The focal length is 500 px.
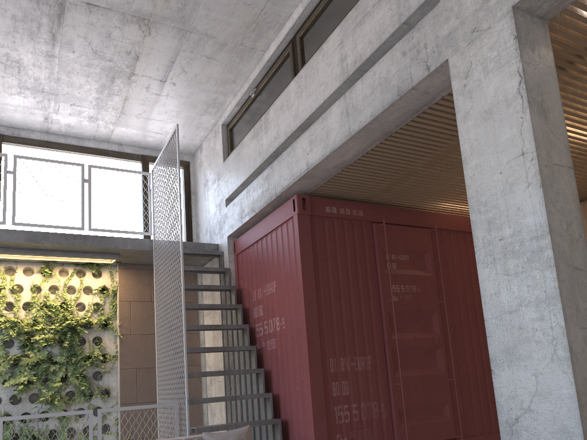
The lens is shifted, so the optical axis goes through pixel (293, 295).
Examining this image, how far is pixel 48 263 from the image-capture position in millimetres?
7277

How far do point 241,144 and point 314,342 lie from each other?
3055mm

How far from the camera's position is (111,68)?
6.23 meters

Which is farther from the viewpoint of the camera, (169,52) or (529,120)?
(169,52)

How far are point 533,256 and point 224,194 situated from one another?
5217mm

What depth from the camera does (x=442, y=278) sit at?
622cm

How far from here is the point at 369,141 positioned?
460cm

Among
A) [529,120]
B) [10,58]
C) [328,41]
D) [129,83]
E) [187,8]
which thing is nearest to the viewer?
[529,120]

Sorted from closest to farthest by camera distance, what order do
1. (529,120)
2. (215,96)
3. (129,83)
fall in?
(529,120)
(129,83)
(215,96)

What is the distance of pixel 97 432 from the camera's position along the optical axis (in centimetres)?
515

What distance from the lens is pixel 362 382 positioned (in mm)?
5589

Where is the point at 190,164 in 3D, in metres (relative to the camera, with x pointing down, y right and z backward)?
(-2.25, -1.78, -8.63)

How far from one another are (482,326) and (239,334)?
3230 mm

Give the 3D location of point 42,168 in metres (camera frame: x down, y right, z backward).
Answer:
(-1.91, -3.75, -7.51)

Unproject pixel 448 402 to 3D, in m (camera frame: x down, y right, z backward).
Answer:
(1.29, 1.88, -6.08)

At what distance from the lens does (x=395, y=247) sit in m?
6.14

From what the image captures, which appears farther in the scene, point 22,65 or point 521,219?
point 22,65

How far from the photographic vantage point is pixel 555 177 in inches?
114

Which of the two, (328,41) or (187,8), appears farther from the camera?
(187,8)

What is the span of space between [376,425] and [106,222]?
5.13 m

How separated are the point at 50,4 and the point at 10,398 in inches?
195

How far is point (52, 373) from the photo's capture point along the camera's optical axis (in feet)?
23.1

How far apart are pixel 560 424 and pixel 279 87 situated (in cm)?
487
